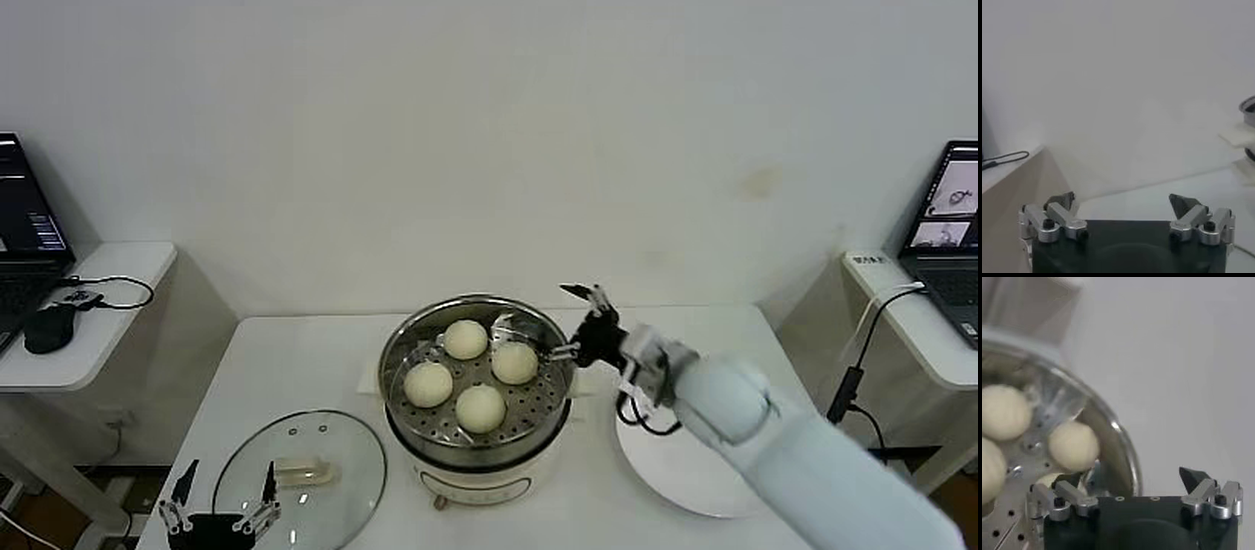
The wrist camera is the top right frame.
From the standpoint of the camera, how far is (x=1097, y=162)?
2.406 feet

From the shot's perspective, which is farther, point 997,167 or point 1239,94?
point 1239,94

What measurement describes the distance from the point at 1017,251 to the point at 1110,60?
2.337ft

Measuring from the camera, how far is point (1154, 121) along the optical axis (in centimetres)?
68.5

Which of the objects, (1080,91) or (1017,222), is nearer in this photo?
(1080,91)

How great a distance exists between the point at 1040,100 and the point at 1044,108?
0.026 metres

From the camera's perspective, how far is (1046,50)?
26.71 inches

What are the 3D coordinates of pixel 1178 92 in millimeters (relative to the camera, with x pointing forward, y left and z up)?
(659, -162, 118)

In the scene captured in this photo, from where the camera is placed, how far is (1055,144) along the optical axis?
737 mm

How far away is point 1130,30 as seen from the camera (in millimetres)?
639

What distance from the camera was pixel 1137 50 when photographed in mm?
648

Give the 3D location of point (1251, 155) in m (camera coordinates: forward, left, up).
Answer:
(0.383, -0.207, -0.029)

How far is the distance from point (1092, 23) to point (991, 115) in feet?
1.346

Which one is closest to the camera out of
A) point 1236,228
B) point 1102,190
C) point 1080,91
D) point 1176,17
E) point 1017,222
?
point 1236,228

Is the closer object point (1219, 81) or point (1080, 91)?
point (1219, 81)

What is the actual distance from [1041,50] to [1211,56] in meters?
0.459

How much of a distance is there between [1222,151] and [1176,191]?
17.6cm

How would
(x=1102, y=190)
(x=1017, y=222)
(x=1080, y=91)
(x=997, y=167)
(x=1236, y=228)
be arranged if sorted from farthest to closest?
(x=1017, y=222) > (x=1102, y=190) > (x=1080, y=91) > (x=997, y=167) > (x=1236, y=228)

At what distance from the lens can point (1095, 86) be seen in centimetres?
68.3

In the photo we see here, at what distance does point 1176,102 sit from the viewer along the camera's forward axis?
0.666 m

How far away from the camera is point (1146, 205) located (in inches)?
24.14

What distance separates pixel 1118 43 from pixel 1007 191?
22.90 inches

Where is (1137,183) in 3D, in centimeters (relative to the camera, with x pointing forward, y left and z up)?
(72.9, -5.6, -14.0)
